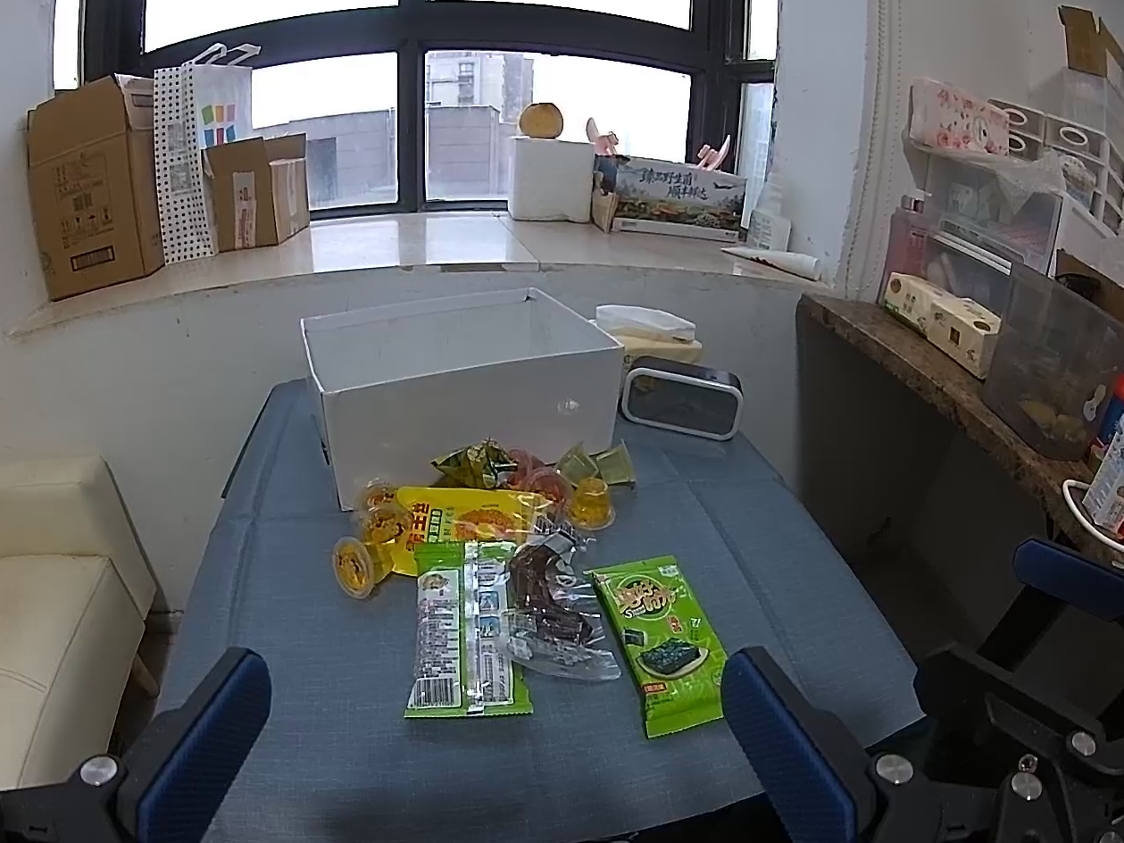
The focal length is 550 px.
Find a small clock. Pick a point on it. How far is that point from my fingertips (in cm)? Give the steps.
Where the fingertips would meet: pixel (498, 634), depth: about 13.1 cm
Small clock: pixel (680, 402), depth: about 58.5 cm
Ahead = object depth - fingertip depth = 58.5 - 13.1 = 45.4 cm
Right of the fingertips: about 20.3 cm
Down from the fingertips: about -13.4 cm
Straight-line distance = sqrt(ahead^2 + right^2 + down^2) = sqrt(45.4^2 + 20.3^2 + (-13.4)^2) = 51.5 cm
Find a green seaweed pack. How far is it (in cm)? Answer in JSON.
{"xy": [659, 643], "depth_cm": 35.3}
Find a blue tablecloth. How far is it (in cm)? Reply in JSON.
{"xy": [349, 730], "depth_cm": 31.1}
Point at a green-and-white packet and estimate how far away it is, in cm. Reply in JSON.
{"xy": [464, 643], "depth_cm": 34.9}
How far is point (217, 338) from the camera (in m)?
0.707
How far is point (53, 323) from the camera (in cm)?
62.5
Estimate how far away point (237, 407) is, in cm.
77.7
